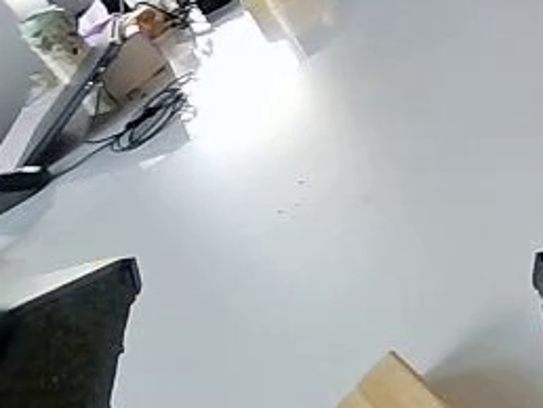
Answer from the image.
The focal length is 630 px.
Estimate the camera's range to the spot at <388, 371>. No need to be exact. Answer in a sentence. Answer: The spot at <388, 371> appears at a camera distance of 199 mm.
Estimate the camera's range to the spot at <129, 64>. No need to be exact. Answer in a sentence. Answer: The spot at <129, 64> appears at a camera distance of 864 mm.
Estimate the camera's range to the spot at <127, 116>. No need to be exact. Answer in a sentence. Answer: The spot at <127, 116> appears at a camera distance of 798 mm.
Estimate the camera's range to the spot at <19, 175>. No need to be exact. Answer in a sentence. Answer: The spot at <19, 175> appears at a camera distance of 729 mm.
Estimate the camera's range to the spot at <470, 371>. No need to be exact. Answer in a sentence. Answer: The spot at <470, 371> appears at a camera distance of 195 mm.
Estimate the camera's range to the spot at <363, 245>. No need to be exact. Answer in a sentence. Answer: The spot at <363, 245> appears at a camera distance of 287 mm.
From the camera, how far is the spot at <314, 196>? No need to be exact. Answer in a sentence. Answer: The spot at <314, 196> is at a depth of 351 mm.
